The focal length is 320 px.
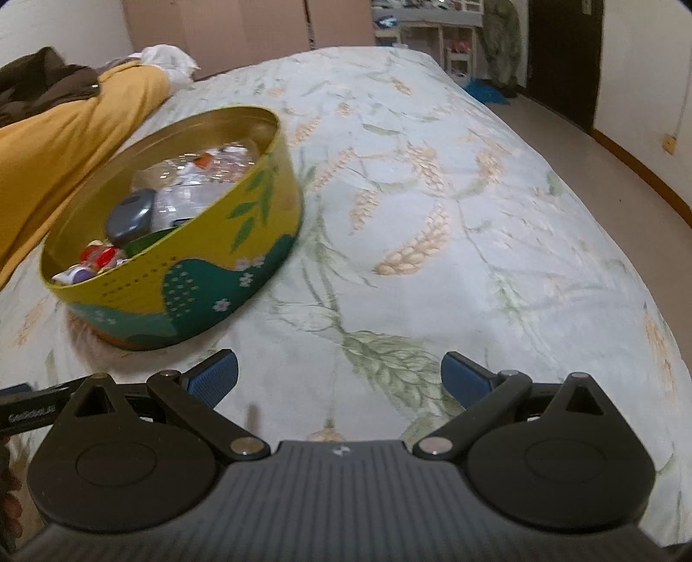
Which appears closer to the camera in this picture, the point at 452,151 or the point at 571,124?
the point at 452,151

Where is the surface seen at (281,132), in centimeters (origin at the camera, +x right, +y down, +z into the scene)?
(-4.7, -11.1, 23.0)

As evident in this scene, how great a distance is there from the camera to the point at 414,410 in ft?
0.481

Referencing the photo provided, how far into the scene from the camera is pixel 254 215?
20.7 cm

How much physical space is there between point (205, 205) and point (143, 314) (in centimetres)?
8.4

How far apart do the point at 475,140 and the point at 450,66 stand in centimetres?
240.9

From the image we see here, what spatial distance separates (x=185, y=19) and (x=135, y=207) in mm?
2479

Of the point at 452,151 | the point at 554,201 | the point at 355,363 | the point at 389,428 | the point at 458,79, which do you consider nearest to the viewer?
the point at 389,428

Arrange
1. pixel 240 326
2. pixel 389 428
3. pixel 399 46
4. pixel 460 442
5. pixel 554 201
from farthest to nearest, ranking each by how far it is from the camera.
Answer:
pixel 399 46, pixel 554 201, pixel 240 326, pixel 389 428, pixel 460 442

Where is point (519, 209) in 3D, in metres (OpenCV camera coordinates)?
(0.147, -0.055, 0.236)

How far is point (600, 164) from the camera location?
1405 millimetres

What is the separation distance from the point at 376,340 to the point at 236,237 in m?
0.108

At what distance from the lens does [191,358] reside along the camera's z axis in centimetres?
19.5

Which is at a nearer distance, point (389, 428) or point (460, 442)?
point (460, 442)

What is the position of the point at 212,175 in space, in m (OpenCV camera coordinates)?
(-0.112, -0.087, 0.254)

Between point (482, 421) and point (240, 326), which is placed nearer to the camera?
point (482, 421)

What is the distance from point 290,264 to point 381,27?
214.7cm

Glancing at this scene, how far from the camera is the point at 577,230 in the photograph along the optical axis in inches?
8.33

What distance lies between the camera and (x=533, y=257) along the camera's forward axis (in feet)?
0.659

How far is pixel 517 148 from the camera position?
314 mm

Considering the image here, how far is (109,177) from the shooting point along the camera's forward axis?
0.956 ft

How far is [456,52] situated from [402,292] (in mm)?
2631

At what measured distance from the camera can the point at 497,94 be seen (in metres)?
2.074
